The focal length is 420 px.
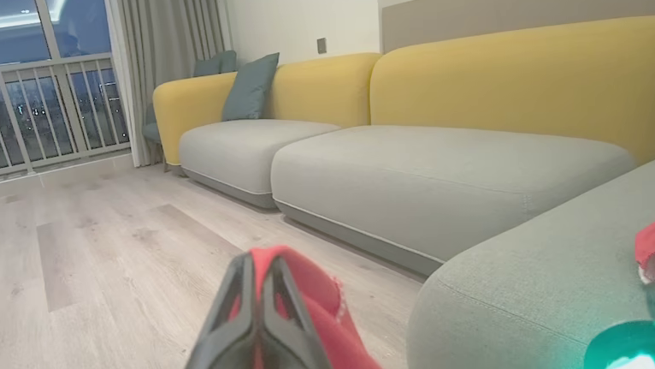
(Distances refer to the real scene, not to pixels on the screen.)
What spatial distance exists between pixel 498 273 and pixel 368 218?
827mm

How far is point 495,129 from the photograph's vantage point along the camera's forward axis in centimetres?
172.1

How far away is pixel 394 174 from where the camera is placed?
52.98 inches

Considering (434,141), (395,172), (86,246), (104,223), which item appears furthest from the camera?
(104,223)

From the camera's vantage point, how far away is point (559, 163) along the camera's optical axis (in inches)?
44.77

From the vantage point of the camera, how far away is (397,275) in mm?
1390

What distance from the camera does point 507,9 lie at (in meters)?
1.92

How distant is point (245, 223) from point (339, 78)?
3.209 ft

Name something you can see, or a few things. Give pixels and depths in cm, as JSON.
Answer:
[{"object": "seat", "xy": [538, 280], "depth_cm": 61.1}]

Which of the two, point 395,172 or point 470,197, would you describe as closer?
point 470,197

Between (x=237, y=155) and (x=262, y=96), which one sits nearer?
(x=237, y=155)

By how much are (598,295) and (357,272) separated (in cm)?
92.8

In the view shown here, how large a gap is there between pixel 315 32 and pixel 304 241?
74.38 inches

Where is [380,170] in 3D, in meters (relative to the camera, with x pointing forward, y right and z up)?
(1.397, 0.166, 0.042)

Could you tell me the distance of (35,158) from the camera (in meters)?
3.48

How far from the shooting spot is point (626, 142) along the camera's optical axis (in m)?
1.39

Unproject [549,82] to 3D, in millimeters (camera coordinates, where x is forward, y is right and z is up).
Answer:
(1536, 738, 339)

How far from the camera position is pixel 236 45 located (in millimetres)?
4056
